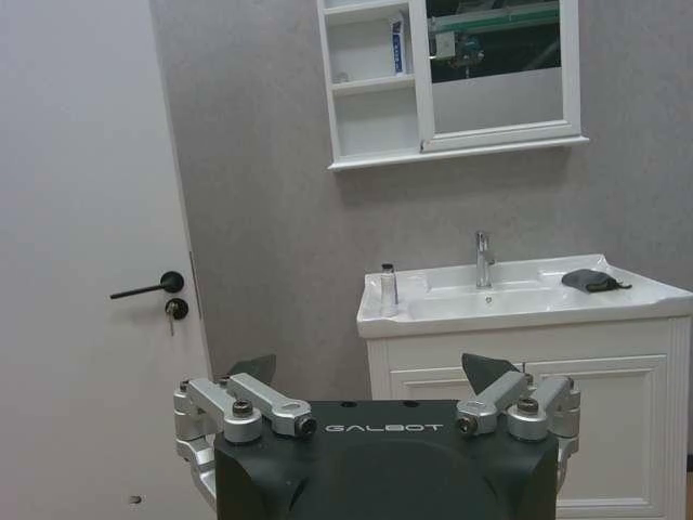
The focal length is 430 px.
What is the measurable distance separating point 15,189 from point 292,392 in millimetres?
1096

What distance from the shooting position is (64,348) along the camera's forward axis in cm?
101.7

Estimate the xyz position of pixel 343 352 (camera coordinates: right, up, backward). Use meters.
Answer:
(-0.017, -0.323, -1.590)

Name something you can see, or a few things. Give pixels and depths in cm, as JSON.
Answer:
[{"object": "washbasin", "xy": [520, 303], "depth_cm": 135.9}]

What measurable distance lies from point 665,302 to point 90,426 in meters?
1.41

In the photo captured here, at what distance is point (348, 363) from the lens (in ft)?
5.24

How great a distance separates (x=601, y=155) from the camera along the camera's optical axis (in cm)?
138.0

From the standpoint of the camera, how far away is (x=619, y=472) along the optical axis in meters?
1.08

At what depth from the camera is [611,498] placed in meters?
1.10

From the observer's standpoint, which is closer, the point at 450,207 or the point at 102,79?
the point at 102,79

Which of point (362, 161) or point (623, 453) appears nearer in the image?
point (623, 453)

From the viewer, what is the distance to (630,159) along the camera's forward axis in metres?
1.37

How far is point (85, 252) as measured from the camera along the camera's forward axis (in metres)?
0.99

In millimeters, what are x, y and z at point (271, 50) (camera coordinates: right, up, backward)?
(-257, 719, -1415)

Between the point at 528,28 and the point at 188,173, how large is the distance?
1182mm

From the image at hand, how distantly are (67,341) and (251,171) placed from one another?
30.61 inches

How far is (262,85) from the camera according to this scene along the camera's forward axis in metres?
1.44

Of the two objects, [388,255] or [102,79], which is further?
[388,255]
